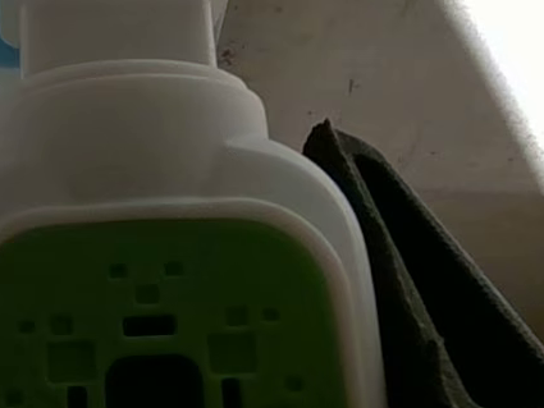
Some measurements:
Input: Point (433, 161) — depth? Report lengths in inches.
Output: about 8.3 inches
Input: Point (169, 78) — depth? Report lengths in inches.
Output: about 3.5 inches
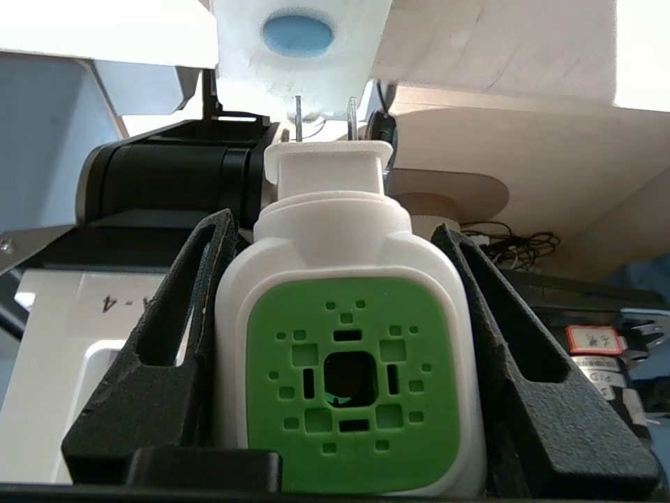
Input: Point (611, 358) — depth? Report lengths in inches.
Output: about 13.5 inches
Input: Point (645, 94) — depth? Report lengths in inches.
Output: about 8.0 inches
